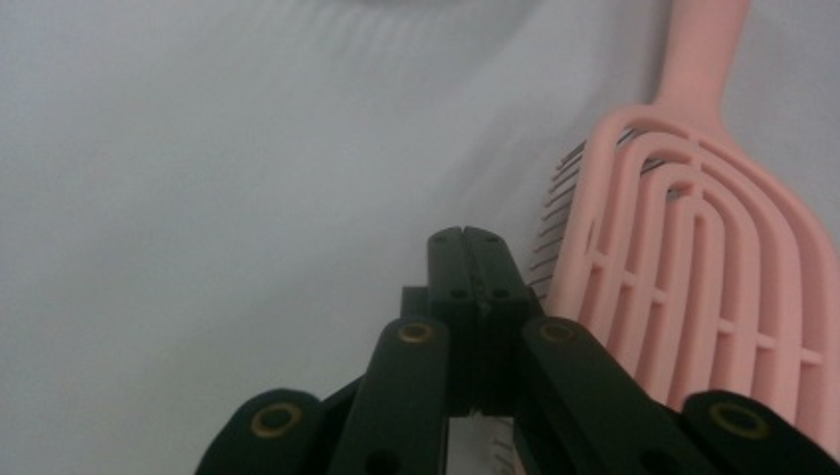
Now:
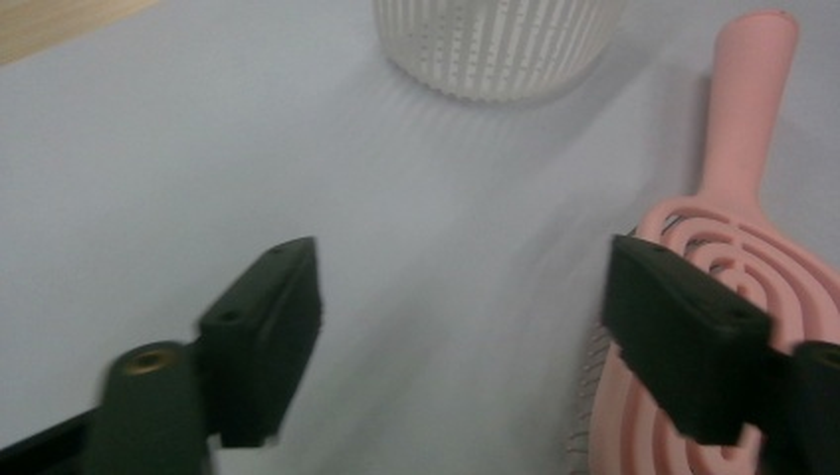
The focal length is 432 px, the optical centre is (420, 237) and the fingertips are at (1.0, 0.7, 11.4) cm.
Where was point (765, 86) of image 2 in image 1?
out of view
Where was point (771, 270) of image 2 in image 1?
[730, 194]
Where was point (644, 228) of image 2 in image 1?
[595, 143]
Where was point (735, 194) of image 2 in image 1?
[696, 103]
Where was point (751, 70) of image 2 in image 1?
out of view
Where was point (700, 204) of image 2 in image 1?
[658, 115]
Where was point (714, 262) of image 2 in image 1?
[671, 186]
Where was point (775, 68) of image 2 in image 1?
out of view
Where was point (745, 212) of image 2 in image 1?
[706, 125]
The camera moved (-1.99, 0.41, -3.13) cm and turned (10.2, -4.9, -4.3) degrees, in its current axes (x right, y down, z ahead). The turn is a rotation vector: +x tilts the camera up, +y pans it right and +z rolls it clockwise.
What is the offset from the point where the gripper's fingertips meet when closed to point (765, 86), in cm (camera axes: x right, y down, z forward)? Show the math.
In image 1: out of view, so can't triangulate
Estimated depth ≈ 17.6 cm
Right of the camera ≈ 14.2 cm
Down from the camera ≈ -6.3 cm
Offset = (right, down, depth) - fingertips = (14.2, -6.3, 17.6) - (1.0, 0.7, 11.4) = (13.2, -7.0, 6.2) cm
Between the fingers? no
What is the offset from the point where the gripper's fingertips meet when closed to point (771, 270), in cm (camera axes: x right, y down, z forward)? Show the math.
In image 1: (730, 194)
Lens distortion: small
Corrected for the turn = (730, 194) rotated by (-10.2, 4.9, 4.3) degrees = (790, 297)
Parallax in y = 297 - 270 = 27 px
Pixels from centre = 297 - 237 = 60 px
Depth = (focal length * move down - pixels from centre * move ahead) / parallax = (432 * 0.41 - 60 * (-3.13)) / 27 = (177.12 - (-187.8)) / 27 = 364.92 / 27 = 13.5 cm
Right of the camera = (x - centre x) * depth / focal length = (771 - 420) * 13.5 / 432 = 11.0 cm
Down from the camera = (y - centre y) * depth / focal length = (270 - 237) * 13.5 / 432 = 1.0 cm
Offset = (right, down, depth) - fingertips = (11.0, 1.0, 13.5) - (1.0, 0.7, 11.4) = (10.0, 0.3, 2.1) cm
Between the fingers? no
